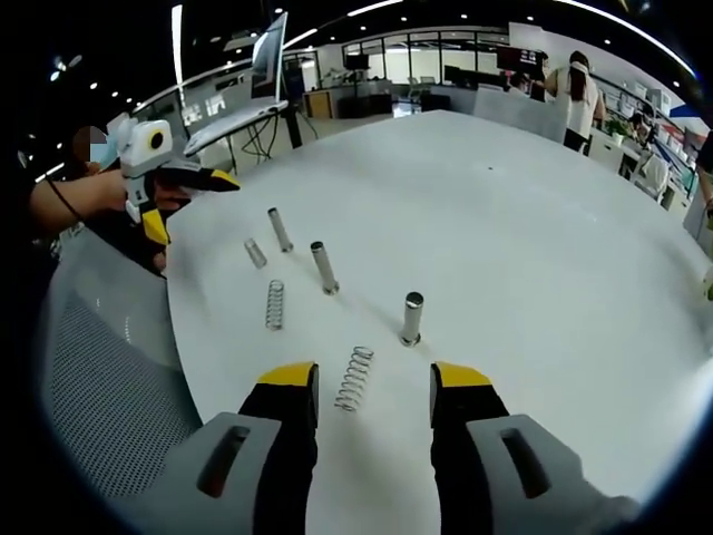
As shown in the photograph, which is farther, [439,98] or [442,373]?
[439,98]

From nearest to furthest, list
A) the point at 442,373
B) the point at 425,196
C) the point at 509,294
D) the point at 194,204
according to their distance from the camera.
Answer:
the point at 442,373, the point at 509,294, the point at 425,196, the point at 194,204

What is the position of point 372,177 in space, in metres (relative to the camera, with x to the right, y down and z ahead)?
(0.011, -0.155, 0.411)

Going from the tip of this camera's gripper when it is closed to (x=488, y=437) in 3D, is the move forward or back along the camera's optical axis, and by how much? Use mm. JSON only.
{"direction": "back", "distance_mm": 78}

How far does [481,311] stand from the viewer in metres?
0.197

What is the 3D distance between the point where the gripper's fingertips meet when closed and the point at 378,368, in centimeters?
5.2

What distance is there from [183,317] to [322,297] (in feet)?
0.614

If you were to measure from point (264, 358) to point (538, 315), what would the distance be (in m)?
0.262

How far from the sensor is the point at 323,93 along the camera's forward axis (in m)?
4.061

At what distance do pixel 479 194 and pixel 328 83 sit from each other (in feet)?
19.047

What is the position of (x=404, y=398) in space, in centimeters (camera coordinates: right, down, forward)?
(2.8, 10.0, 15.3)

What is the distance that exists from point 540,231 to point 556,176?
0.303 metres

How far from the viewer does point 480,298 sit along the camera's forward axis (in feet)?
0.682

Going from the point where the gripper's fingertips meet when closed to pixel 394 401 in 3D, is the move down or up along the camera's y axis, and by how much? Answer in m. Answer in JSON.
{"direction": "down", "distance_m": 0.040}

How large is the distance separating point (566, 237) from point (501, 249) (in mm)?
134

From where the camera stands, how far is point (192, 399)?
151mm

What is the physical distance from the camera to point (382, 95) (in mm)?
4139

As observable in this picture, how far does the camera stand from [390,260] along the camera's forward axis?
0.256m

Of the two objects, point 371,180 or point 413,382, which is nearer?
point 413,382

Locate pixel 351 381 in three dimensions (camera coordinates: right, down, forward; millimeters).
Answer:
(-12, 92, 167)

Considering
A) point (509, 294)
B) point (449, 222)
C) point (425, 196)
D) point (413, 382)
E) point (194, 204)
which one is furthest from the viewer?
point (194, 204)

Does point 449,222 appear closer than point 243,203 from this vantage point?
Yes

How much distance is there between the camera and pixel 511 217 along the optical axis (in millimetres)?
294

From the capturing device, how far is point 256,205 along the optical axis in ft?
1.281

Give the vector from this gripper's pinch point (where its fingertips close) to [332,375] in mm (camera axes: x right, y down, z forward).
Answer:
(-31, 27, 46)

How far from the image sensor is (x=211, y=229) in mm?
358

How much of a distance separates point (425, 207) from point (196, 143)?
0.516m
